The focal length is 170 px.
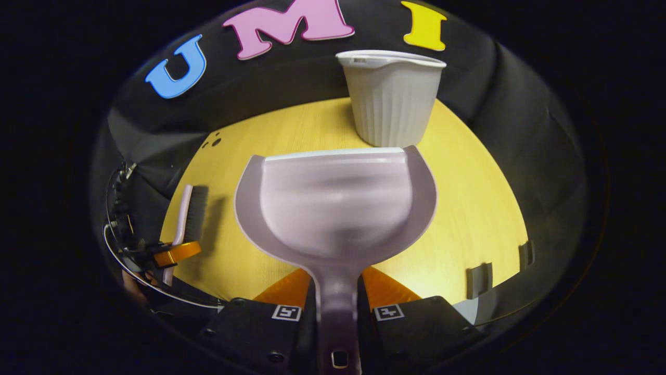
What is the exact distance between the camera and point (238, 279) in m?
0.262

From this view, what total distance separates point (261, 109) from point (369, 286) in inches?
25.35

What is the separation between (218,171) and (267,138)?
0.192 m

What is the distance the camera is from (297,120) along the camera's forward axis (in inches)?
18.77

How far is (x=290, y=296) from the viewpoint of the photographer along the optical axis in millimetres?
84

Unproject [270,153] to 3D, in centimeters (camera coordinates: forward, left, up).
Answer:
(41.6, 17.2, 11.7)

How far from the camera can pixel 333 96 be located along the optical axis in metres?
0.487

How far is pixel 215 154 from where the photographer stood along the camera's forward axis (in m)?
0.470

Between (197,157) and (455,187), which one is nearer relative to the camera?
(455,187)

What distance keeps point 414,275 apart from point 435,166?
0.855 ft

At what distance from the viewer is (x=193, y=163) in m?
0.475

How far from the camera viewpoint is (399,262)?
237 mm

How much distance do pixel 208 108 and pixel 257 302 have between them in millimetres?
671

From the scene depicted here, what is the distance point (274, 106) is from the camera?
1.624ft

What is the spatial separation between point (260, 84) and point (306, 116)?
0.657 ft

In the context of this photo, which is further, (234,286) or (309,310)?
(234,286)

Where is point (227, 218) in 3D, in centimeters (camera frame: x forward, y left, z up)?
(33.8, 25.6, -7.3)

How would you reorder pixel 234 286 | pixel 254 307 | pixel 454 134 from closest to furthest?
pixel 254 307 < pixel 234 286 < pixel 454 134

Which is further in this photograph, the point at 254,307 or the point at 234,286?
the point at 234,286

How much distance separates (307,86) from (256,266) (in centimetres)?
56.8

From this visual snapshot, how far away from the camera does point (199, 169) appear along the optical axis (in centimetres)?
44.8

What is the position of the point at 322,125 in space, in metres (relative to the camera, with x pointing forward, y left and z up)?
(0.443, 0.032, 0.216)

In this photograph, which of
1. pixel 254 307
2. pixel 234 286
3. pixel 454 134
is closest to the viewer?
pixel 254 307
